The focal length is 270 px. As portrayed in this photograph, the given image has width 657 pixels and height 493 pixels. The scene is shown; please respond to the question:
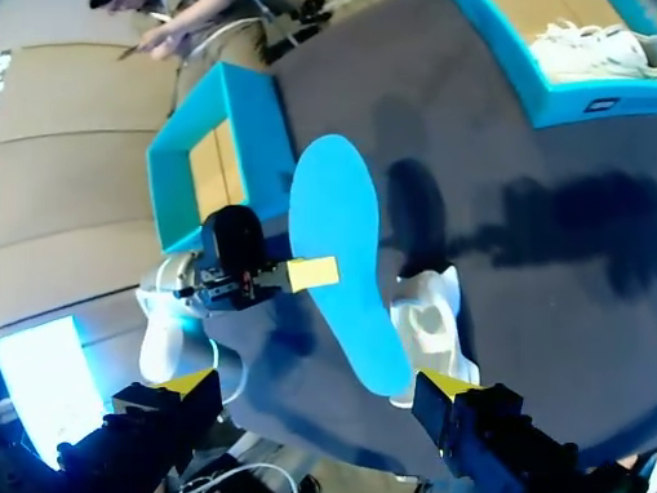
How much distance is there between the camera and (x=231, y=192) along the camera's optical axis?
2.013ft

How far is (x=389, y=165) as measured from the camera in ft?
1.346

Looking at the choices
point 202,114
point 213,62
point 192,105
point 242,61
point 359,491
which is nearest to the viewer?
point 192,105

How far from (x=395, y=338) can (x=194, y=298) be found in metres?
0.242

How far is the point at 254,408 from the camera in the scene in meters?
0.722

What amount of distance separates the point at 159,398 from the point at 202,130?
0.702 m

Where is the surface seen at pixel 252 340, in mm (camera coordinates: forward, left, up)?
(659, 198, -242)

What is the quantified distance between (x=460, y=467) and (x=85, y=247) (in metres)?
2.191

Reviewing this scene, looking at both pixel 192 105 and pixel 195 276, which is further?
pixel 192 105

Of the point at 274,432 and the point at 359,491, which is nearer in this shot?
the point at 274,432

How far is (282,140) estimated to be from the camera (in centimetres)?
48.2

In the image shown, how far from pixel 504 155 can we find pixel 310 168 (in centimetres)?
27.8

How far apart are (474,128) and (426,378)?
1.206 ft

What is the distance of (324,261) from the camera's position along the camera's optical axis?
225 mm

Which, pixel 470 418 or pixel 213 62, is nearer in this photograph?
pixel 470 418

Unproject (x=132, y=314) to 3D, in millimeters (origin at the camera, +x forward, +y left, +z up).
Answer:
(1417, 1298, -415)

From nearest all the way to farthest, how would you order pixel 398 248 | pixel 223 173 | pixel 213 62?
pixel 398 248
pixel 223 173
pixel 213 62

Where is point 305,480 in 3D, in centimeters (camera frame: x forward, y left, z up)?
(181.7, 19.5, -215.0)

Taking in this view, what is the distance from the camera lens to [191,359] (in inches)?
12.88

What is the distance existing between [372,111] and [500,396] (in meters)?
0.439

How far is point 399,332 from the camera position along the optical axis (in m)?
0.343

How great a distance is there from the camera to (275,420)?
674 mm

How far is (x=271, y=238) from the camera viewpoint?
0.565m
